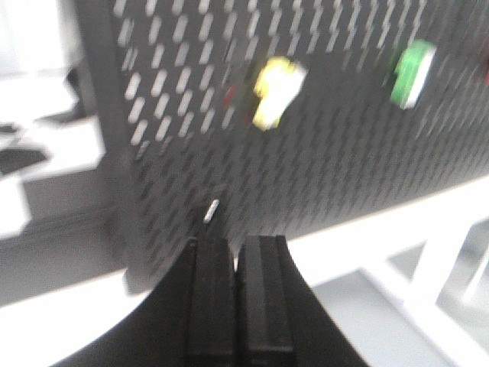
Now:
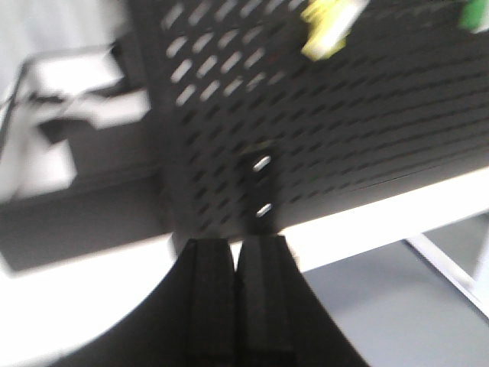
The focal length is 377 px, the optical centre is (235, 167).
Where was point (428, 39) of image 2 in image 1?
[363, 108]
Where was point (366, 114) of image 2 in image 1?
[308, 170]
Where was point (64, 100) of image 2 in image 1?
[17, 130]
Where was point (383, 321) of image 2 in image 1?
hidden
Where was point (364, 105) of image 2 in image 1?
[307, 163]
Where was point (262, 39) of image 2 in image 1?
[216, 107]
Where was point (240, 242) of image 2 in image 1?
hidden
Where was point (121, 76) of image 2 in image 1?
[77, 99]
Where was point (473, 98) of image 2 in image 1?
[402, 156]
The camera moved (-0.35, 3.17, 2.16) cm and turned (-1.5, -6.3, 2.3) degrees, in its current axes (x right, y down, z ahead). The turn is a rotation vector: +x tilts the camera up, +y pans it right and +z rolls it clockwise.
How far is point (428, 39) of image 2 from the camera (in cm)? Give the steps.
In image 1: (363, 108)
Lens distortion: small
Corrected for the turn = (363, 108) rotated by (1.5, 6.3, -2.3) degrees = (409, 89)
Parallax in y = 89 - 39 = 50 px
Pixels from centre = 89 - 167 = -78 px
Depth = (focal length · move down - pixels from centre · move ahead) / parallax = (377 · 3.17 - (-78) · 2.16) / 50 = (1195.09 - (-168.48)) / 50 = 1363.57 / 50 = 27.3 cm
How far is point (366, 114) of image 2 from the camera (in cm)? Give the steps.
In image 1: (308, 170)
Lens distortion: small
Corrected for the turn = (308, 170) rotated by (1.5, 6.3, -2.3) degrees = (352, 156)
Parallax in y = 156 - 114 = 42 px
Pixels from centre = 156 - 167 = -11 px
Depth = (focal length · move down - pixels from centre · move ahead) / parallax = (377 · 3.17 - (-11) · 2.16) / 42 = (1195.09 - (-23.76)) / 42 = 1218.85 / 42 = 29.0 cm
